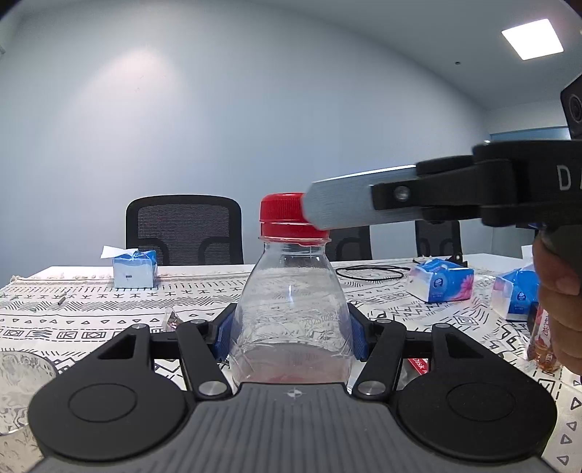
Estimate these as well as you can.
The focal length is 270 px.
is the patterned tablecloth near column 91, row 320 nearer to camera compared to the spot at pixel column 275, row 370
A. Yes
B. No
B
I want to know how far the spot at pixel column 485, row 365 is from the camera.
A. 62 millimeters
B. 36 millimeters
A
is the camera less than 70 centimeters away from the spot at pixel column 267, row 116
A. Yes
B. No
B
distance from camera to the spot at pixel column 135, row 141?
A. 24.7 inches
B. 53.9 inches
B
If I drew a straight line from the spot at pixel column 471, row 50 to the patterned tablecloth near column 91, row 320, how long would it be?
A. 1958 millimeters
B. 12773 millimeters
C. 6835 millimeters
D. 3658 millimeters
D
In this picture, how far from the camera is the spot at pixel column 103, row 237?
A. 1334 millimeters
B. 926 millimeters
A
